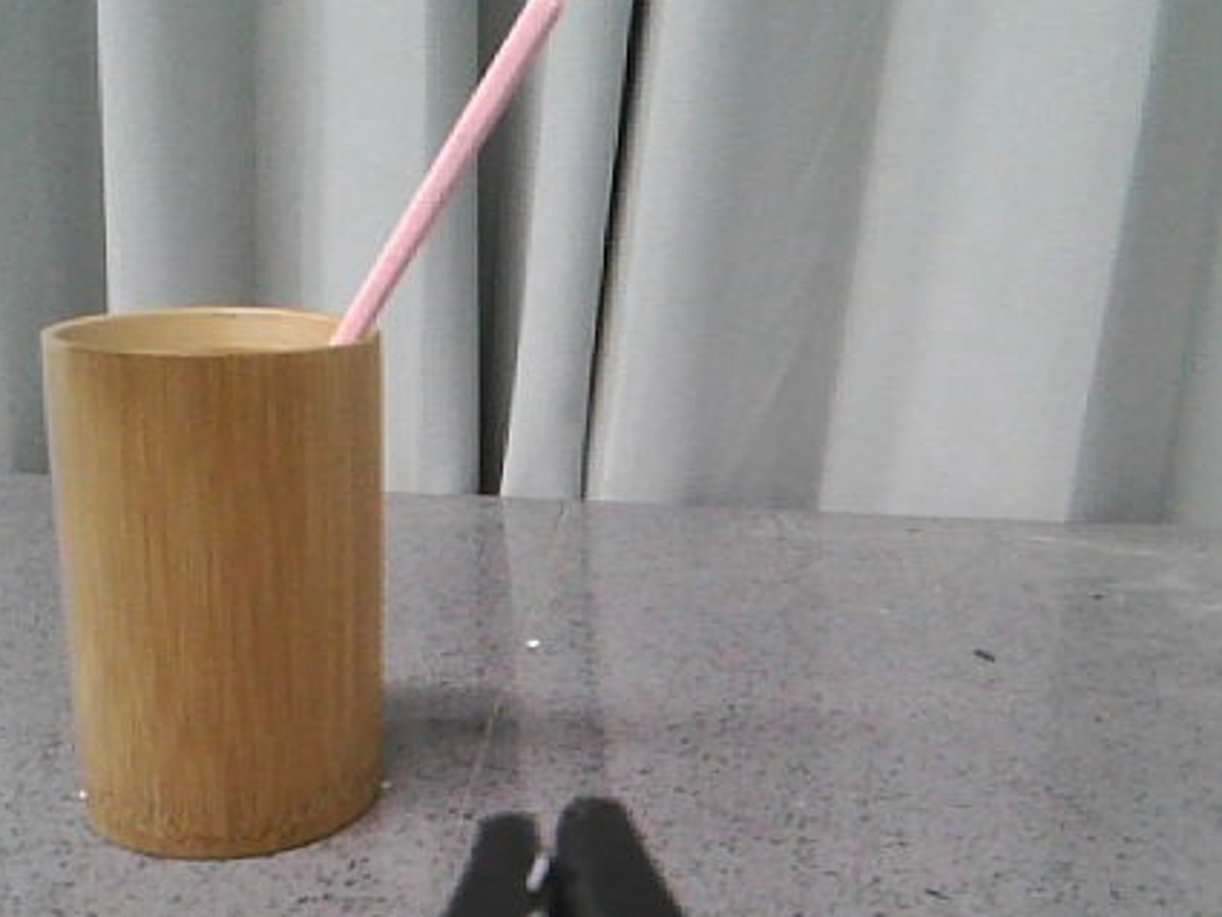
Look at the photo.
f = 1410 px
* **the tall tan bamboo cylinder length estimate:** 14.8 cm
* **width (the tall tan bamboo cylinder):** 7.7 cm
